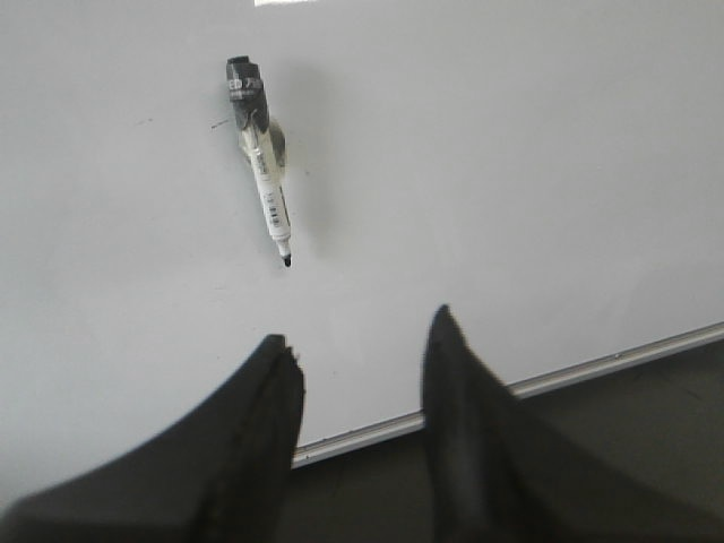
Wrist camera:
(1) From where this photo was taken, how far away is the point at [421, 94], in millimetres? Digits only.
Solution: 376
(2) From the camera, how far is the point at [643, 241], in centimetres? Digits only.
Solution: 45.4
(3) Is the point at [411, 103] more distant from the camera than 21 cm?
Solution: yes
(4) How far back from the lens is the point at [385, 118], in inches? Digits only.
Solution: 14.8
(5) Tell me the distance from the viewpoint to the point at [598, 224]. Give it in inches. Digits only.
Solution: 17.3
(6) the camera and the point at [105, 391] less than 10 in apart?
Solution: no
